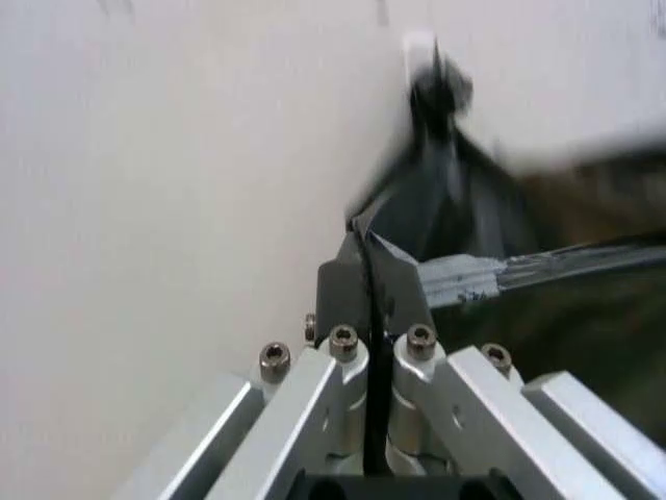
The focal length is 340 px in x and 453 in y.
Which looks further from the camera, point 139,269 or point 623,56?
point 623,56

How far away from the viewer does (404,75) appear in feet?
1.43

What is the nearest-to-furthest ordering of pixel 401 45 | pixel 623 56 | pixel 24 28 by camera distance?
pixel 24 28 → pixel 401 45 → pixel 623 56

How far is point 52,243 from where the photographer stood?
32.0cm

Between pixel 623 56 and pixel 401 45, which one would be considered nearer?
pixel 401 45

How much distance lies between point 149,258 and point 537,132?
549 mm

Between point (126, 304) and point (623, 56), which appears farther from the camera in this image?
point (623, 56)

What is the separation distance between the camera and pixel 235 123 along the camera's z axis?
0.37 meters

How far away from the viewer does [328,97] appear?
403mm

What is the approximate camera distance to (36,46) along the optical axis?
310 millimetres

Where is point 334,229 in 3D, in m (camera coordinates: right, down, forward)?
(0.004, -0.020, 0.413)

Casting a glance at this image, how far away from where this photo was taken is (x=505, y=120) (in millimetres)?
493

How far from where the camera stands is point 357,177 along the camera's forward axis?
42.0 cm

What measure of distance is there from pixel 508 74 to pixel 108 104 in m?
0.51

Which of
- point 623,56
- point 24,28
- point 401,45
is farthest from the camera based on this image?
point 623,56

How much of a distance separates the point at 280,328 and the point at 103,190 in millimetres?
211

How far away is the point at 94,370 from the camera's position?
0.34 meters

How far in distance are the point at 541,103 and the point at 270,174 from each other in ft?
1.40

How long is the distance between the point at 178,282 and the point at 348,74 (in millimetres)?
266

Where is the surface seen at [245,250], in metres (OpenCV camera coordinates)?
(-0.097, -0.001, 0.379)

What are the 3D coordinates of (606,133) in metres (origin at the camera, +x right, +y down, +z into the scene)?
(0.461, -0.148, 0.564)

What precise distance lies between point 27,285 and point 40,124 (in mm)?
114

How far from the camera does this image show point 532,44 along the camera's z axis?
0.50 m
